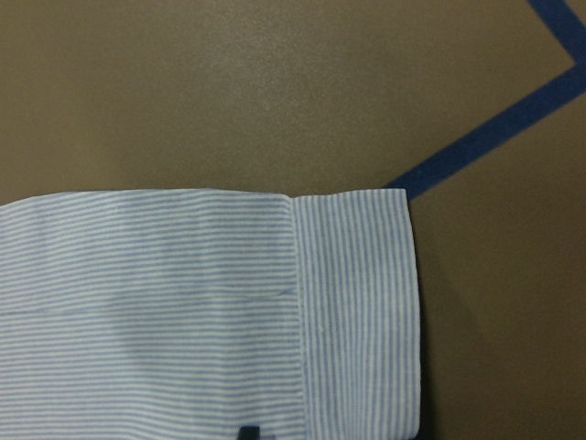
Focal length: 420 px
<question>If I'm looking through this camera, how far away is pixel (396, 146)?</question>
<answer>16 cm</answer>
<question>What's the depth to pixel (509, 46)?</question>
<answer>16 cm</answer>
<question>Camera distance of pixel (308, 223)?</question>
<answer>16 cm</answer>
<question>40 cm: is pixel (451, 135) farther than that from the camera?</question>
<answer>No</answer>
<question>Estimate the real-world distance between pixel (509, 46) and pixel (126, 173).</question>
<answer>16 cm</answer>
<question>How far is pixel (191, 198) from where the picture was taken?</question>
<answer>17 cm</answer>
<question>So how far away from us is pixel (505, 60) in this picture?</question>
<answer>16 cm</answer>
<question>Please tell me the depth of pixel (126, 173) as seen from the camera.</question>
<answer>19 cm</answer>
